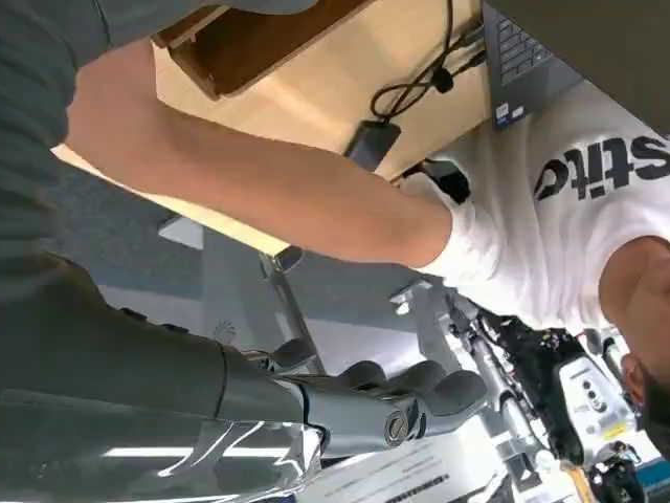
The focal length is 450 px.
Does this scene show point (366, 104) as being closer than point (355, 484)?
Yes

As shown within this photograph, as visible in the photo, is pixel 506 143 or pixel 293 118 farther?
pixel 506 143

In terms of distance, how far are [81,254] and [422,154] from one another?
1.470 metres

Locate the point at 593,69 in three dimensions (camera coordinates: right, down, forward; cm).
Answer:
(17.4, -12.3, 29.3)

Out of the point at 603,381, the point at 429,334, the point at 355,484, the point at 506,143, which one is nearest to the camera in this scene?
the point at 506,143

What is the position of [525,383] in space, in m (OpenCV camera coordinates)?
(0.788, 0.546, 1.817)

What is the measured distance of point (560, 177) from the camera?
586 millimetres

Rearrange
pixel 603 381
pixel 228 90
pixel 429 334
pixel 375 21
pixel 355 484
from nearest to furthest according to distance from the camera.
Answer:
1. pixel 228 90
2. pixel 375 21
3. pixel 603 381
4. pixel 429 334
5. pixel 355 484

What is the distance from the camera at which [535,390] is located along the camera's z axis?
1.777m

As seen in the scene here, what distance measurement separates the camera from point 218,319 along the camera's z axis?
1527 millimetres

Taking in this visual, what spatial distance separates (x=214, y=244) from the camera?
1.629 meters

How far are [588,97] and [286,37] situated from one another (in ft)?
1.729

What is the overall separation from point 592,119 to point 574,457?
4.970ft

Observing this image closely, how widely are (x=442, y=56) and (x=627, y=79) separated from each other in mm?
224

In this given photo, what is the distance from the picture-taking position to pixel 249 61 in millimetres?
233

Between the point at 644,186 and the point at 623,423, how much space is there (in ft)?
4.820

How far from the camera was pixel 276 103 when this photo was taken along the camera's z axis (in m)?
0.436

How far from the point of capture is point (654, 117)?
25.3 centimetres

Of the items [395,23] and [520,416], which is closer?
[395,23]

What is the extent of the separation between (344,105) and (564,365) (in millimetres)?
1653

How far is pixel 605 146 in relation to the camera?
0.563 meters

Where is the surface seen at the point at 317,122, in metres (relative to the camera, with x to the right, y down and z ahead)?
(-0.017, -0.135, 0.478)

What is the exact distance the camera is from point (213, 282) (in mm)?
1579
